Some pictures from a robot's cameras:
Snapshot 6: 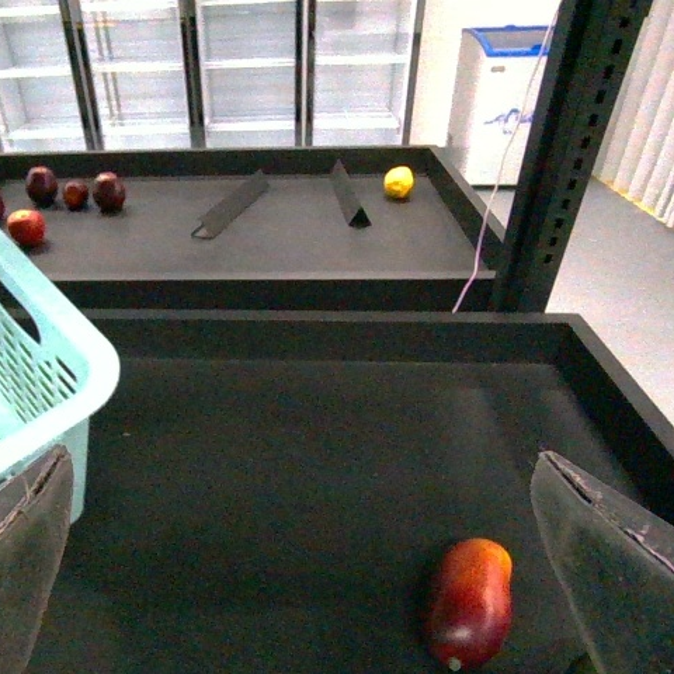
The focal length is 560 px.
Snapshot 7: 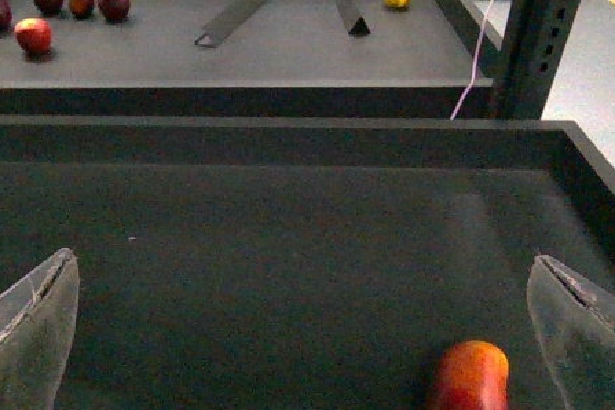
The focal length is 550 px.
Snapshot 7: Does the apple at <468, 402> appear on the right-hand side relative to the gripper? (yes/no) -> Yes
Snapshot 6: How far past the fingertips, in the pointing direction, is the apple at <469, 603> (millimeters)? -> 206
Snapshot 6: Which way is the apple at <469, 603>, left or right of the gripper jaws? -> right
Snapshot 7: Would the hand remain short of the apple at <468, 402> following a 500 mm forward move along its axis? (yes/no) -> No
